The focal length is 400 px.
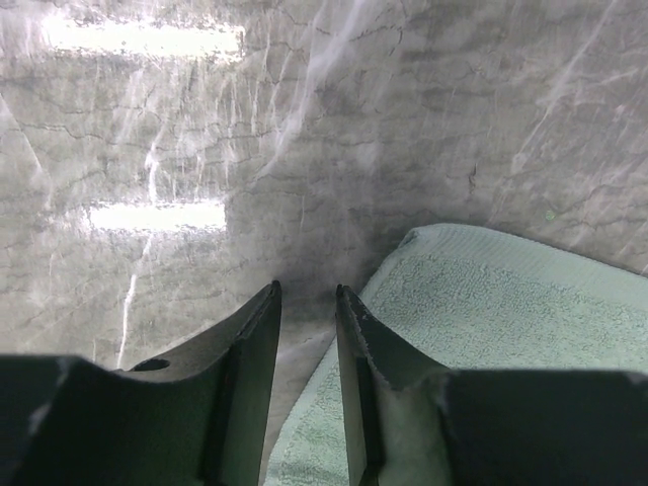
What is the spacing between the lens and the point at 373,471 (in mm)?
61

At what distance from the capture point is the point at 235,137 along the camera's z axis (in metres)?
0.13

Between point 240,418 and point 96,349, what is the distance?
0.347 ft

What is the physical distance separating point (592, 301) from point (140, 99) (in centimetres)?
18.7

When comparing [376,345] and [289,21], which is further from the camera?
[289,21]

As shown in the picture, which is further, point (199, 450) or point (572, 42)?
point (572, 42)

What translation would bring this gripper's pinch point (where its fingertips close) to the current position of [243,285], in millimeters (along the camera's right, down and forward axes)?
(-24, -3, 1)

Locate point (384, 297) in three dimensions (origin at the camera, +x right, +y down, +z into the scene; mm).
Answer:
(24, 20, 155)

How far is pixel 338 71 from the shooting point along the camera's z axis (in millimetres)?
122

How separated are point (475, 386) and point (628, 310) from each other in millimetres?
179

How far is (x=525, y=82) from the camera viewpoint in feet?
0.42

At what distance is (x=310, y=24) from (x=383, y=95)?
30 mm

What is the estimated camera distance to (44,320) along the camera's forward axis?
15.0cm

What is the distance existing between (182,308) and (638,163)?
0.18 metres

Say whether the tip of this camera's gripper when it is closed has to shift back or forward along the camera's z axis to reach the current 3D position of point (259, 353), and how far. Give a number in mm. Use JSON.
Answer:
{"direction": "back", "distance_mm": 46}

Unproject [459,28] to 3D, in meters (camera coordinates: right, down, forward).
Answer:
(0.042, -0.066, 0.119)

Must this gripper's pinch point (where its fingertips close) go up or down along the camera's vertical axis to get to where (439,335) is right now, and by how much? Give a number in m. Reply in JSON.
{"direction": "down", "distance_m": 0.020}

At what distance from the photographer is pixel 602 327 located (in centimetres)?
16.9

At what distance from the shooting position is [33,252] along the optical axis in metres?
0.14

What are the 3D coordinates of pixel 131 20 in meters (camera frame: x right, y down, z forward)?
(-0.055, -0.064, 0.112)

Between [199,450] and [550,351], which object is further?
[550,351]

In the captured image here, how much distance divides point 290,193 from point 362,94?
0.132ft

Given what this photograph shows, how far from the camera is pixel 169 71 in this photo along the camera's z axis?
0.388 ft

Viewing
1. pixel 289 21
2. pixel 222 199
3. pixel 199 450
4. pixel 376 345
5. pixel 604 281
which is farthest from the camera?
pixel 604 281

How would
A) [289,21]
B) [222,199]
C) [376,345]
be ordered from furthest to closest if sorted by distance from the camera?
1. [222,199]
2. [289,21]
3. [376,345]

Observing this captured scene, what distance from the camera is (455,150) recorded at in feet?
0.44

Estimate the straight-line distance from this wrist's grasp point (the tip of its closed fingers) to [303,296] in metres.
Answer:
0.005
